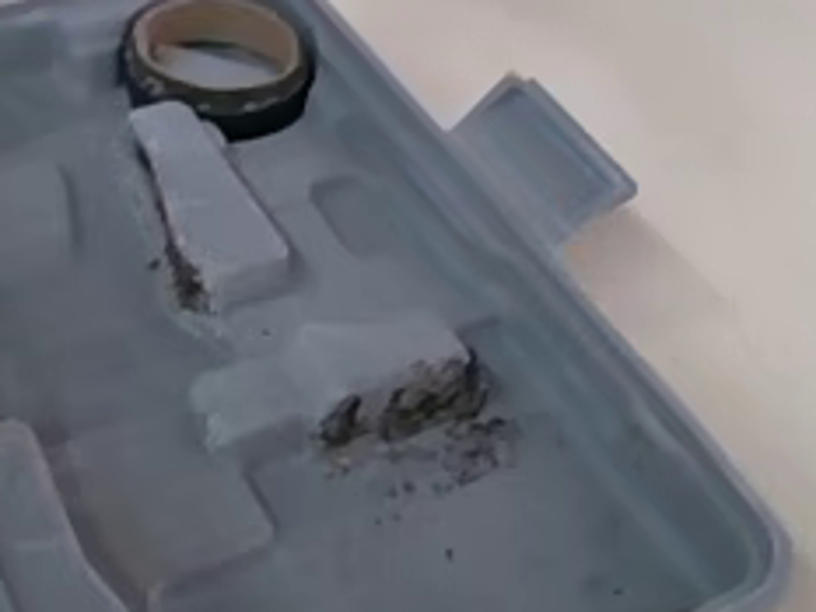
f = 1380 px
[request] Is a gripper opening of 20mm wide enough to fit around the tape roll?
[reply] Nope
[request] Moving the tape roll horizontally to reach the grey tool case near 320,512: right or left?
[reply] right
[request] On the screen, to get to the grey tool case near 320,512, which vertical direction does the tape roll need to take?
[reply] down
